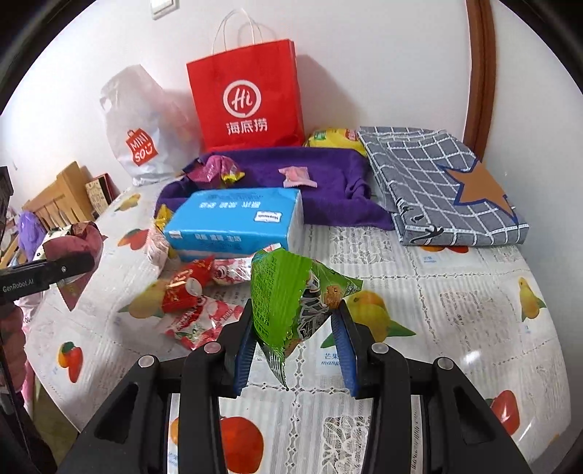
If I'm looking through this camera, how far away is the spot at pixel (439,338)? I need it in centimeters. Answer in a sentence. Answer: The distance from the camera to the spot at pixel (439,338) is 16.6 centimetres.
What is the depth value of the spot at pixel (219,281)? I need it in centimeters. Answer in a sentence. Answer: The camera sees the spot at pixel (219,281) at a depth of 22.3 centimetres.
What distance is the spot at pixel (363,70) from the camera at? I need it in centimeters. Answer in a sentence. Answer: The z-distance from the camera to the spot at pixel (363,70) is 38.7 centimetres.
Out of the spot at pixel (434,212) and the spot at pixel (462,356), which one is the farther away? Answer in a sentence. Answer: Depth comparison of the spot at pixel (434,212) and the spot at pixel (462,356): the farther is the spot at pixel (434,212).
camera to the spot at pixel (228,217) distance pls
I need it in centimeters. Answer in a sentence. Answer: Seen from the camera, the spot at pixel (228,217) lies at a depth of 23.1 centimetres.
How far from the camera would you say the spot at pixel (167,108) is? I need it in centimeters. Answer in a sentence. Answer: The distance between the lens and the spot at pixel (167,108) is 38.7 centimetres.
